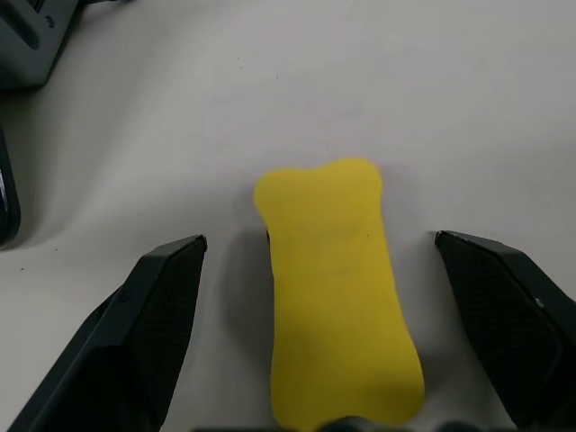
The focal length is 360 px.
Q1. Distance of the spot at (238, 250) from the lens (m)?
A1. 0.108m

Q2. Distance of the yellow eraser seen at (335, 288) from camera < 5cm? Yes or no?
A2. no

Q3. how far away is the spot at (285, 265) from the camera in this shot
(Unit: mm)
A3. 92mm

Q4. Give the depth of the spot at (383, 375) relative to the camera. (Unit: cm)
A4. 7.9cm

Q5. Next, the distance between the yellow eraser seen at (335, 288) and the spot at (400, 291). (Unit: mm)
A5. 23mm

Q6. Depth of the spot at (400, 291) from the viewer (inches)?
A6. 3.9in

